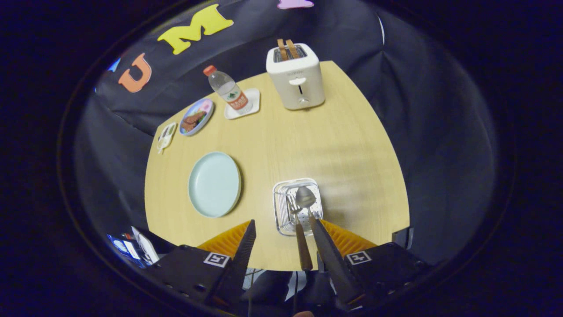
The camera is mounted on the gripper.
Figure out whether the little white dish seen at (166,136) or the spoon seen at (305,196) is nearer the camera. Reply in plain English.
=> The spoon seen at (305,196) and the little white dish seen at (166,136) differ in depth, and the closer of them is the spoon.
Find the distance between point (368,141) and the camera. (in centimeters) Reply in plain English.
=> In this image, the depth of point (368,141) is roughly 30.2 cm.
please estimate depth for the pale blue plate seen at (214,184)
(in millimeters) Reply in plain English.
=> The pale blue plate seen at (214,184) sits 369 mm from the camera.
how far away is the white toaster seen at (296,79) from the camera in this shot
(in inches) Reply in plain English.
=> The camera sees the white toaster seen at (296,79) at a depth of 10.2 in.
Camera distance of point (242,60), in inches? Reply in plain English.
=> The distance from the camera to point (242,60) is 18.7 in.
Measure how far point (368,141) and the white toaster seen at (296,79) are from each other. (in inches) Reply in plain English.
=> Point (368,141) and the white toaster seen at (296,79) sit about 9.3 in from each other.
